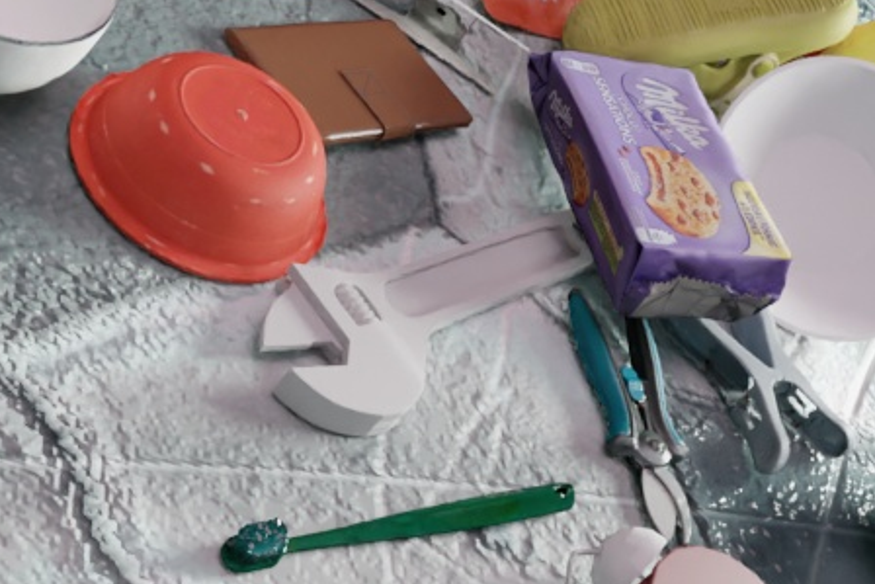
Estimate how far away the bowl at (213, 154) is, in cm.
83.4
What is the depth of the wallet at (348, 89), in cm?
95.8
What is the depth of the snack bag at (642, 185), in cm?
98.9
